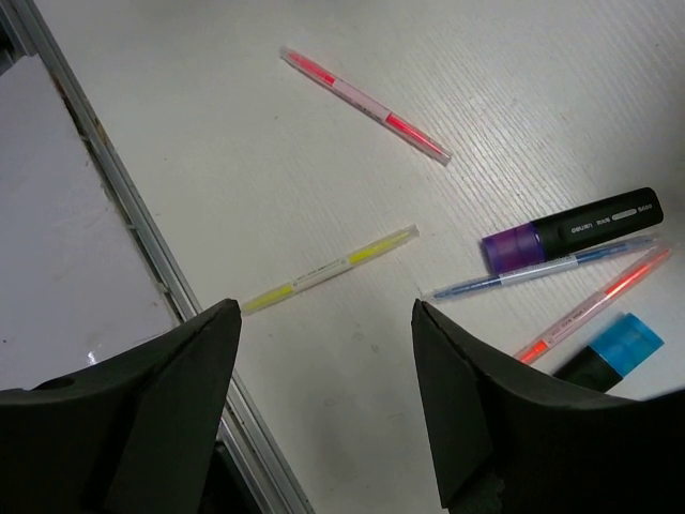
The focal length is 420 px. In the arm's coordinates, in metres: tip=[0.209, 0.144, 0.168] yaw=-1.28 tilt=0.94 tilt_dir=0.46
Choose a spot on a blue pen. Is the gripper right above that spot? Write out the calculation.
Blue pen: at (638, 243)
Where the gripper would land: (384, 293)
Offset right in the picture ≈ 0.162 m
Offset up in the picture ≈ 0.034 m
Picture right, in the arm's axes = (cos(yaw), sin(yaw)) = (cos(-1.28), sin(-1.28)) = (0.287, -0.958)
Picture up, in the arm's axes = (-sin(yaw), cos(yaw)) = (0.958, 0.287)
Move = offset right × picture right + offset up × picture up = 0.162 × (0.287, -0.958) + 0.034 × (0.958, 0.287) = (0.079, -0.145) m
Goal = tip + move = (0.209, 0.144) + (0.079, -0.145) = (0.288, -0.001) m
Distance to move = √(0.079² + (-0.145)²) = 0.165 m
Lined up (within 0.02 m)? 0.165 ≥ 0.02, so no
